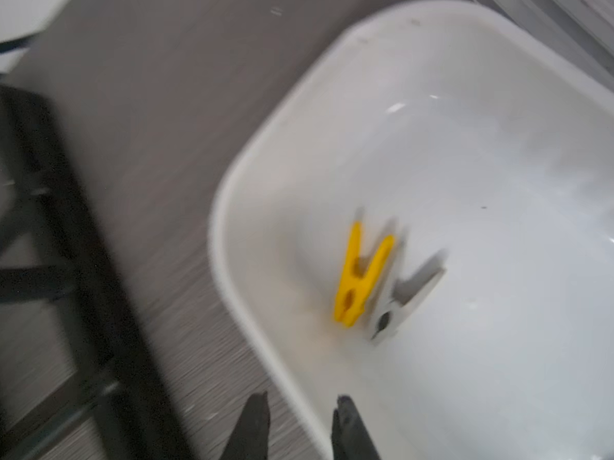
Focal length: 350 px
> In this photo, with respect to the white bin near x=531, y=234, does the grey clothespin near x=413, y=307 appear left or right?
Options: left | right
left
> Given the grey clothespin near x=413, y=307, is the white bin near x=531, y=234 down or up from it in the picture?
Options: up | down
up
